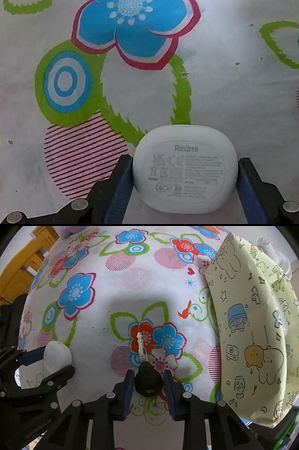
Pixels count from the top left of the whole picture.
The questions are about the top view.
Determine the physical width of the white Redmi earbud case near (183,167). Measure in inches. It measures about 2.0 inches.
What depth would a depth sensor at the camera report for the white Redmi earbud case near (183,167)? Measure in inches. 4.1 inches, roughly.
